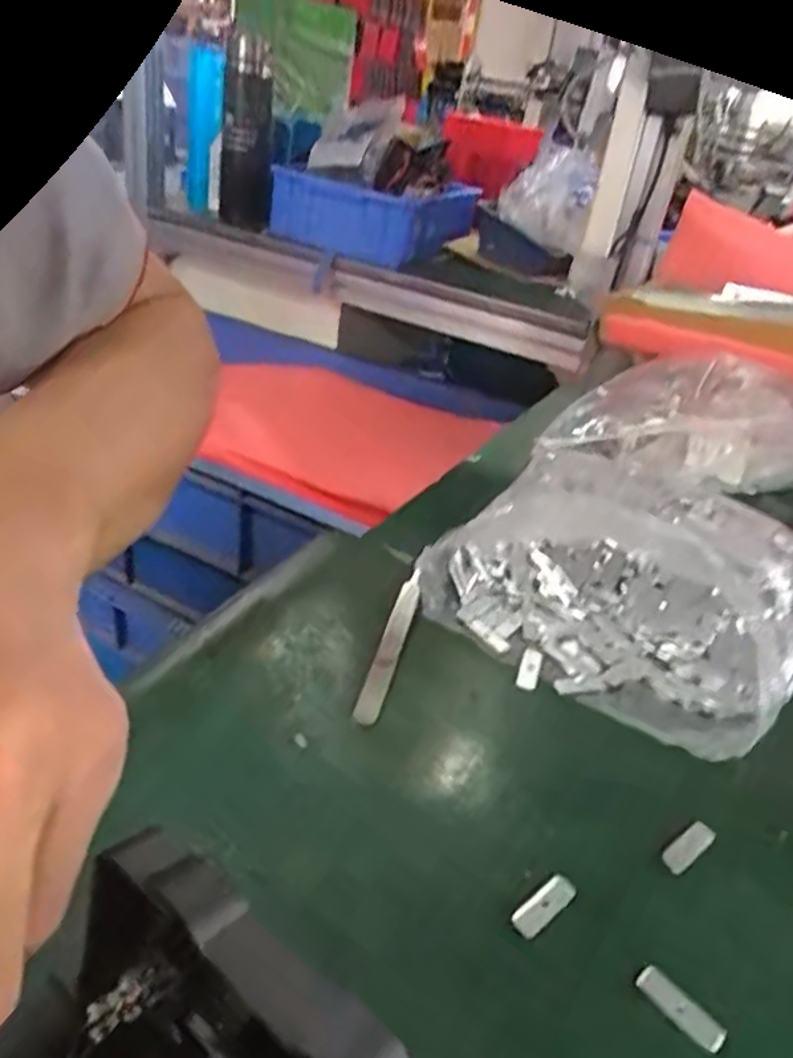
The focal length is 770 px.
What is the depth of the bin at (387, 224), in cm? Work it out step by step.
Endpoints: (269, 211), (469, 231)
Actual span ~ 26.0 cm
Span in the image = sqrt((469 - 269)**2 + (231 - 211)**2) = 201 px
Distance = focal length * actual span / span in the image = 770 * 26.0 / 201 = 99.6 cm
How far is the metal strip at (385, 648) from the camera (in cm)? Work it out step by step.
Endpoints: (419, 574), (360, 725)
Actual span ~ 7.3 cm
Span in the image = sqrt((419 - 360)**2 + (725 - 574)**2) = 162 px
Distance = focal length * actual span / span in the image = 770 * 7.3 / 162 = 34.7 cm
